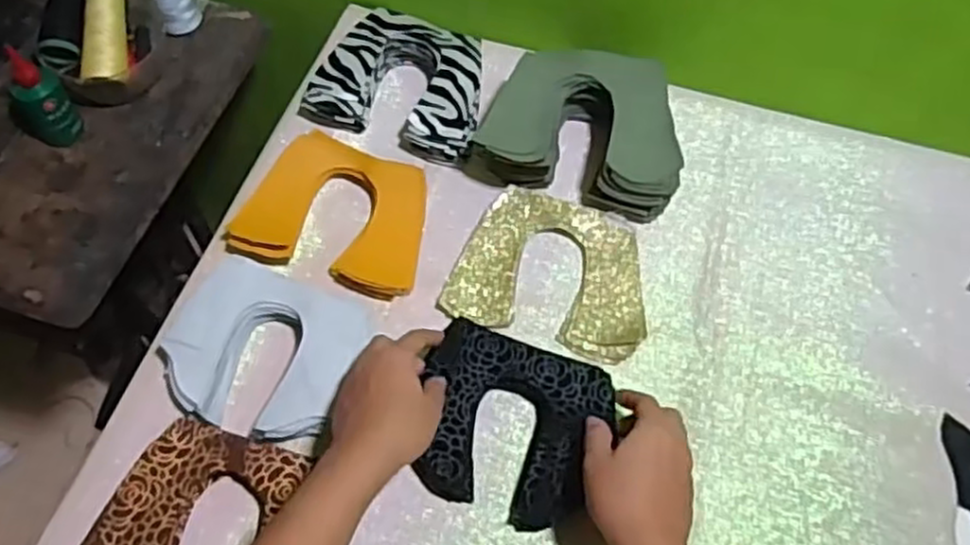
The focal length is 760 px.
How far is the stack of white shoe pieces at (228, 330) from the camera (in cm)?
59.8
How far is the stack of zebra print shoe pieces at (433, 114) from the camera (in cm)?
74.2
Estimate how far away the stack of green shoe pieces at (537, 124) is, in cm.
68.8
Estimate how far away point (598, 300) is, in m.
0.646
